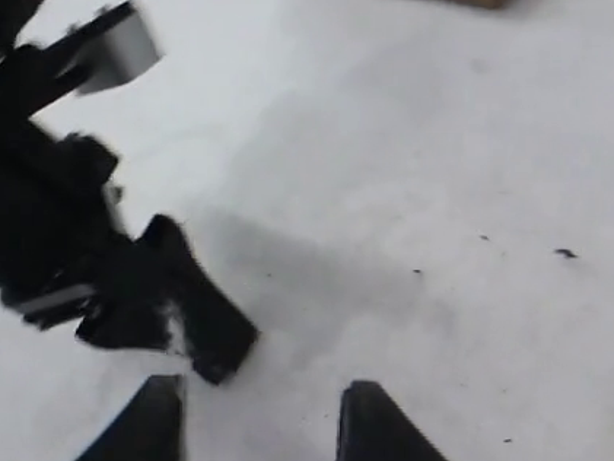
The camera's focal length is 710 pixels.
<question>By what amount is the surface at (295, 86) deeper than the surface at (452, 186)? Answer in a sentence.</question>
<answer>The additional distance from the camera to the surface at (295, 86), beyond the surface at (452, 186), is 0.082 m.</answer>
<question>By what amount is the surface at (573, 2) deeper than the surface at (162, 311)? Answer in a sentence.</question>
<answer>The additional distance from the camera to the surface at (573, 2), beyond the surface at (162, 311), is 0.103 m.</answer>
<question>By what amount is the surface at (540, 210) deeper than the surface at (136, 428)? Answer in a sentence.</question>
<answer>The additional distance from the camera to the surface at (540, 210), beyond the surface at (136, 428), is 0.236 m.</answer>
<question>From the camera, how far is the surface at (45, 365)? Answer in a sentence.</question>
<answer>The picture puts the surface at (45, 365) at a depth of 0.412 m.</answer>
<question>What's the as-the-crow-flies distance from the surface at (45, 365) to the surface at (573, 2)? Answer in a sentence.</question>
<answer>As the crow flies, the surface at (45, 365) to the surface at (573, 2) is 0.352 m.</answer>
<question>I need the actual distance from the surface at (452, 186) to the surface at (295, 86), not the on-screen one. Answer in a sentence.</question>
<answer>Going straight from the surface at (452, 186) to the surface at (295, 86) covers 0.132 m.</answer>
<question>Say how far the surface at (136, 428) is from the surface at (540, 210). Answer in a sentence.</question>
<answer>The direct distance between the surface at (136, 428) and the surface at (540, 210) works out to 0.270 m.</answer>
